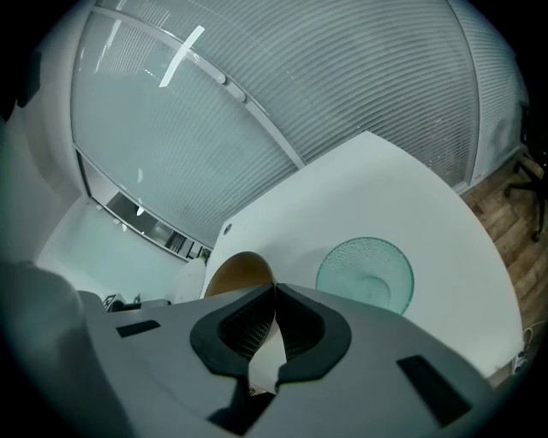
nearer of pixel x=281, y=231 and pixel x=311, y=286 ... pixel x=311, y=286
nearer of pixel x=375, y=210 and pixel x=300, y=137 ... pixel x=375, y=210
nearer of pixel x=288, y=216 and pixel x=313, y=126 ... pixel x=288, y=216
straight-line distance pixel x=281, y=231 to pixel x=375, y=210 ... 0.22 m
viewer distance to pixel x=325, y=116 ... 0.38 m
